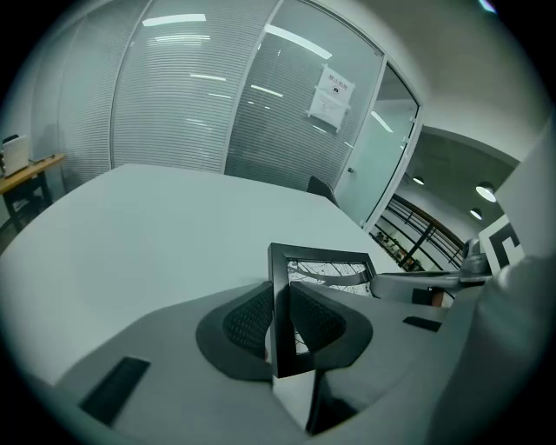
the depth at the point at (x=373, y=293) (cm)? Digits only. 13.1
What's the length of the vector from the point at (x=373, y=293) to the point at (x=352, y=193) (cm)? Digits only. 239.7
Which has more distance from the camera: the point at (x=352, y=193) or the point at (x=385, y=186)? point at (x=352, y=193)
Is the point at (x=399, y=209) more in the foreground than the point at (x=255, y=216)? (Y/N) N
Looking at this photo, what's the depth of the point at (x=279, y=196) (cm)? Digits only. 48.2
Using depth, how far is the point at (x=385, y=186) from the point at (x=399, y=209) (cm)? Digits only. 117.6
How far is the point at (x=236, y=174) to the point at (x=279, y=196) (cm)? Digits only. 74.5
